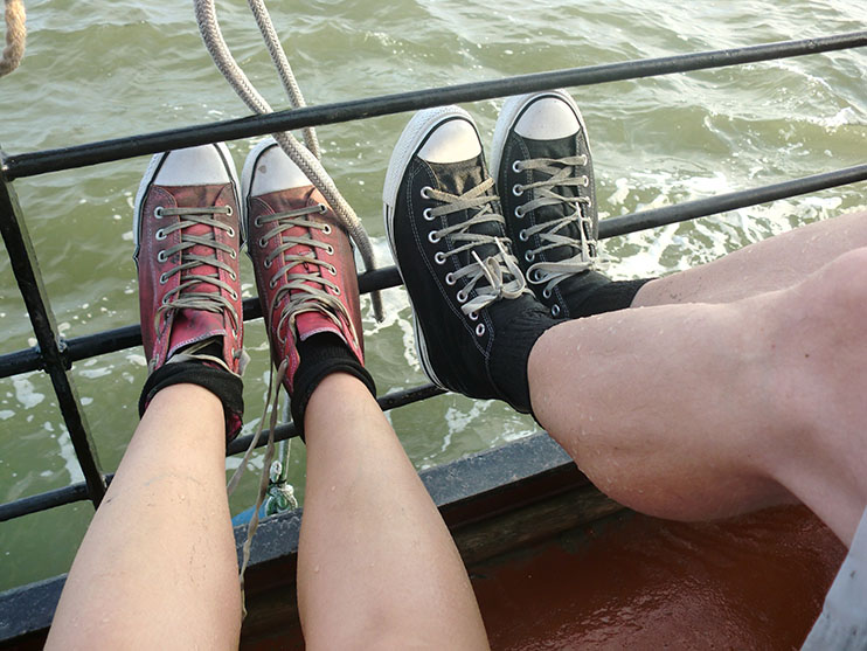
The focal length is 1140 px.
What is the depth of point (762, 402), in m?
0.717
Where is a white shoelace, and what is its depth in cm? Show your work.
Pixel: (557, 224)
Edge pixels: (549, 295), (553, 158)
Apparent size = sqrt((553 - 549)^2 + (295 - 158)^2) = 137 px
Actual size ≈ 12.9 cm
Distance = focal length * actual size / apparent size = 1140 * 12.9 / 137 = 107.3 cm
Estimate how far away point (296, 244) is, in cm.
105.5
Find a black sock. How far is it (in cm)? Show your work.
Pixel: (517, 350)
Edge pixels: (511, 404), (524, 303)
Apparent size = sqrt((524 - 511)^2 + (404 - 303)^2) = 102 px
Actual size ≈ 8.1 cm
Distance = focal length * actual size / apparent size = 1140 * 8.1 / 102 = 90.5 cm
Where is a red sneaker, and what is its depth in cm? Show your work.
Pixel: (298, 257)
Edge pixels: (265, 140), (291, 393)
Apparent size = sqrt((291 - 265)^2 + (393 - 140)^2) = 254 px
Actual size ≈ 23.3 cm
Distance = focal length * actual size / apparent size = 1140 * 23.3 / 254 = 104.6 cm
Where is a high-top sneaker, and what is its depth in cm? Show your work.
Pixel: (458, 261)
Edge pixels: (421, 113), (493, 396)
Apparent size = sqrt((493 - 421)^2 + (396 - 113)^2) = 292 px
Actual size ≈ 26.4 cm
Distance = focal length * actual size / apparent size = 1140 * 26.4 / 292 = 103.1 cm
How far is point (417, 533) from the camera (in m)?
0.771
